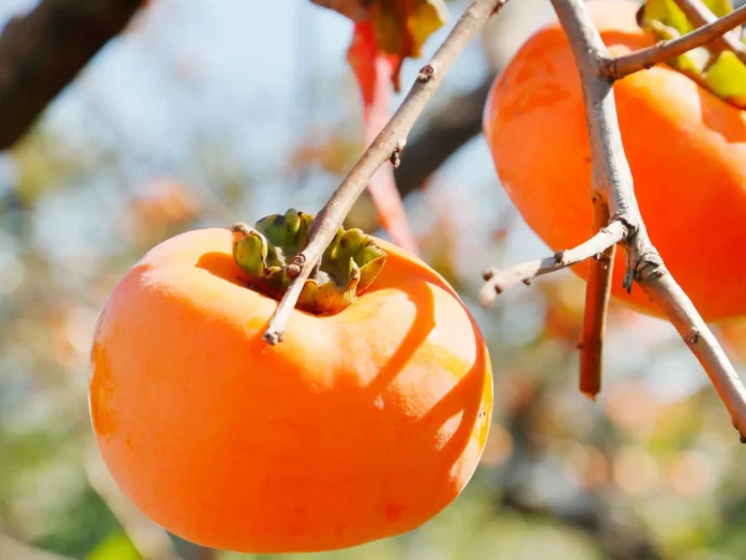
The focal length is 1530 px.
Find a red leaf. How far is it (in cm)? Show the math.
Position in the image: (375, 121)
Endpoints: (364, 23), (398, 244)
Apparent size = √((398 - 364)² + (244 - 23)²) = 224 px
Actual size ≈ 5.8 cm
Depth = focal length × actual size / apparent size = 1530 × 5.8 / 224 = 39.6 cm
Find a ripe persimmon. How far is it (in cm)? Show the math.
Position in the image: (286, 399)
Endpoints: (92, 374), (489, 410)
Apparent size = √((489 - 92)² + (410 - 374)²) = 399 px
Actual size ≈ 7.1 cm
Depth = focal length × actual size / apparent size = 1530 × 7.1 / 399 = 27.2 cm
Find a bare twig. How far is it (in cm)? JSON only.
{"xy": [393, 134], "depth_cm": 26.6}
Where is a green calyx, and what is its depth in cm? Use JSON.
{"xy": [728, 65], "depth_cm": 34.5}
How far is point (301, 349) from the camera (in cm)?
26.7
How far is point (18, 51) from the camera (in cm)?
49.8
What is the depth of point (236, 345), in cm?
26.4
